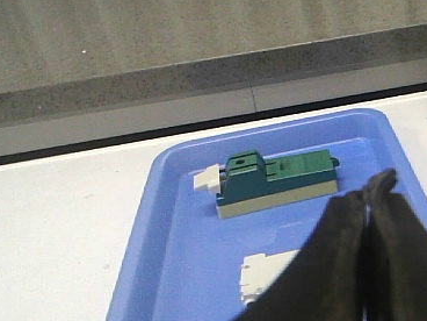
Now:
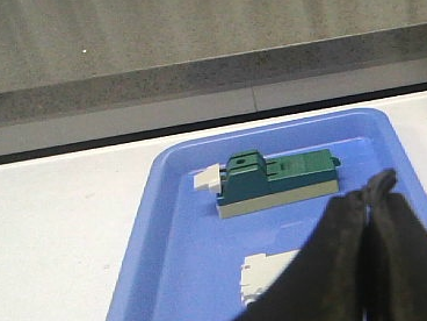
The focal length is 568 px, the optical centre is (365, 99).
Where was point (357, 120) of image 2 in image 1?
[357, 120]
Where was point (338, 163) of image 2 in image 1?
[337, 163]
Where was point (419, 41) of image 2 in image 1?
[418, 41]
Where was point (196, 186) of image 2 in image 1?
[196, 186]
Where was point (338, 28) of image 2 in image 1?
[337, 29]
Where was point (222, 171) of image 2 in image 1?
[221, 171]
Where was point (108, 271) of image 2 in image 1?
[108, 271]
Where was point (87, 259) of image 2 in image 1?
[87, 260]
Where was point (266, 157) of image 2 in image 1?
[265, 157]
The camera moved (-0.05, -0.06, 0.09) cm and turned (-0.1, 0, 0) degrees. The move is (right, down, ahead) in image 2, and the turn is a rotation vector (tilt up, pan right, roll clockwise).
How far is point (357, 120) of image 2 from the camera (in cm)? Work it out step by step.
In image 1: (357, 120)
Lens distortion: small
With the camera's turn undone = (357, 120) rotated by (0.1, 0, 0) degrees = (357, 119)
Shift in y = 119 - 120 = -1 px, too small to triangulate
Estimated depth ≈ 65.8 cm
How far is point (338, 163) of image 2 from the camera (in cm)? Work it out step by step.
In image 1: (337, 163)
Lens distortion: small
With the camera's turn undone = (337, 163) rotated by (0.1, 0, 0) degrees = (337, 162)
Shift in x = 337 - 338 = -1 px, too small to triangulate
Estimated depth ≈ 57.9 cm
